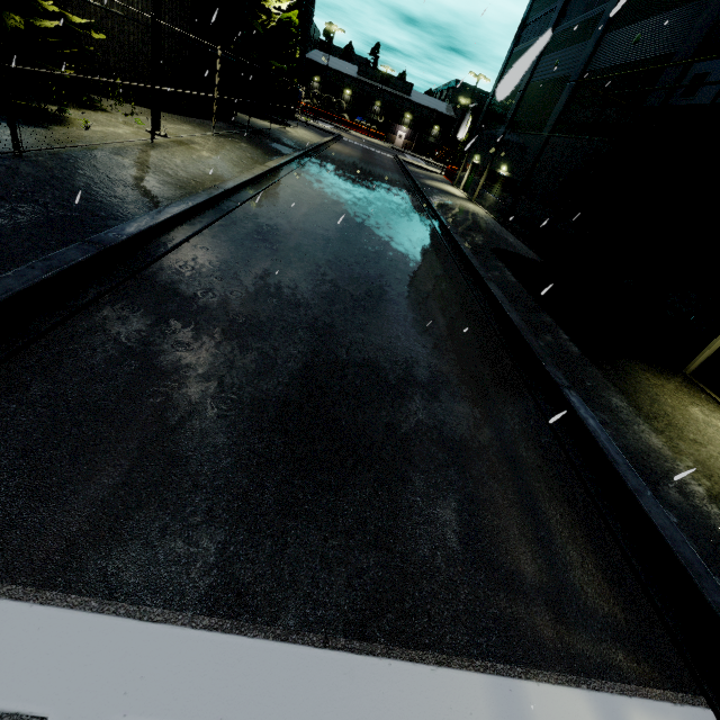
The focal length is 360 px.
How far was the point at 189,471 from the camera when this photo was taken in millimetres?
3105

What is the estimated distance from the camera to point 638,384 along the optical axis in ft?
25.9

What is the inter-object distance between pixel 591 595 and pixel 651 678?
62 centimetres

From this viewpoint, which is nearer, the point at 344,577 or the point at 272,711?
the point at 272,711

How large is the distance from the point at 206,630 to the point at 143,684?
0.37 m

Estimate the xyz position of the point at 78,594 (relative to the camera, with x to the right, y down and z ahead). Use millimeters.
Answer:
(-1746, 1453, 2230)

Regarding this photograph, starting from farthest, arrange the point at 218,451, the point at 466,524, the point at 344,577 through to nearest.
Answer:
the point at 466,524 → the point at 218,451 → the point at 344,577

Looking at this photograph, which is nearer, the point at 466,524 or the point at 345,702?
the point at 345,702

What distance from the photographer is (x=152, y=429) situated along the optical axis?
10.9 ft

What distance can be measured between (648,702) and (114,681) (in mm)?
3766

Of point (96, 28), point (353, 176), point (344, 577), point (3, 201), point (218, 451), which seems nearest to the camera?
point (344, 577)

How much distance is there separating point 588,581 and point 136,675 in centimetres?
380

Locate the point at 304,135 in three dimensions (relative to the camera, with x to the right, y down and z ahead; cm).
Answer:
(-481, -1939, 3111)

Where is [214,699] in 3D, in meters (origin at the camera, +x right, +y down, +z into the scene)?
(-0.83, 1.93, 2.05)

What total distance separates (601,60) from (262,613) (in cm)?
2525

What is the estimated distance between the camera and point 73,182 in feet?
24.4

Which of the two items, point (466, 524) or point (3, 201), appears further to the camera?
point (3, 201)

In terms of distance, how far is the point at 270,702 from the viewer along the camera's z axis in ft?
6.93

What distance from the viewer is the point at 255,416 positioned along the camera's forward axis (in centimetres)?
384

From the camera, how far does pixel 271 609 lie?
8.16 feet

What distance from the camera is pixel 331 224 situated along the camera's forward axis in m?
10.8

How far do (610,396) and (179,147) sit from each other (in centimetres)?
1469

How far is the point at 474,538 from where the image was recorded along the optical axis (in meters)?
3.47
